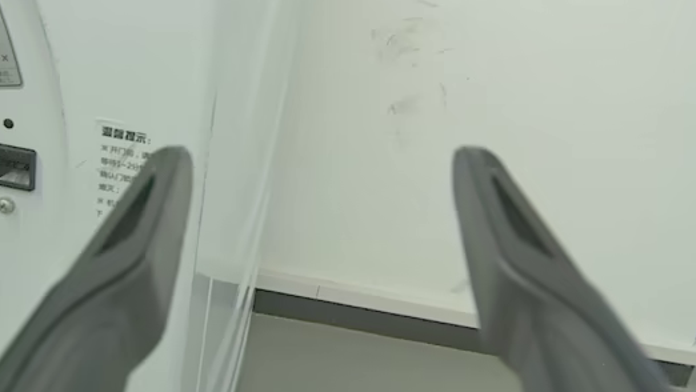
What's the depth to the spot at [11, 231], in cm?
33.4
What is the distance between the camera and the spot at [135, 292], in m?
0.086
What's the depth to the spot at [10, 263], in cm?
34.2
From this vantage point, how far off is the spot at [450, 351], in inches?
41.6
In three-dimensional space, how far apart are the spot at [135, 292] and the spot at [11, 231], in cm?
28.7
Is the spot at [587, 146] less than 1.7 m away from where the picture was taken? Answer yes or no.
Yes
